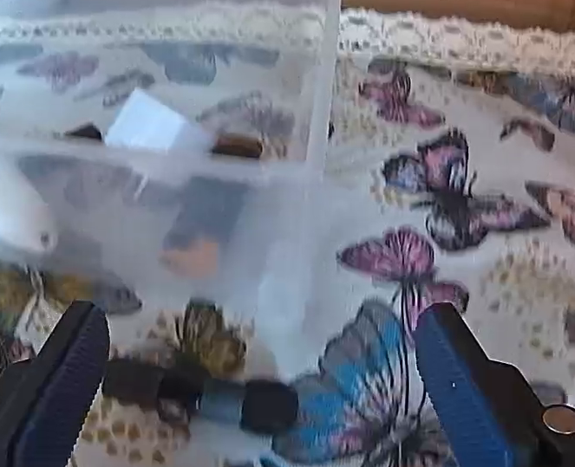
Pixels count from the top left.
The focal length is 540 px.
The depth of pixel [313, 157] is 0.148 m.
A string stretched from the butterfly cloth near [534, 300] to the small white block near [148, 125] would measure 0.172 m.
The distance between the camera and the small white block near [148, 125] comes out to 0.212 m.
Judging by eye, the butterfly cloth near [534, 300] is 0.196 m from the camera.
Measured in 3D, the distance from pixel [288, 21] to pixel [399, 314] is 0.226 m.
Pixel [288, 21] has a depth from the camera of 0.339 m.
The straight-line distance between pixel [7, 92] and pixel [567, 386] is 0.337 m.
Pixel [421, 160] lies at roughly 0.261 m from the camera.
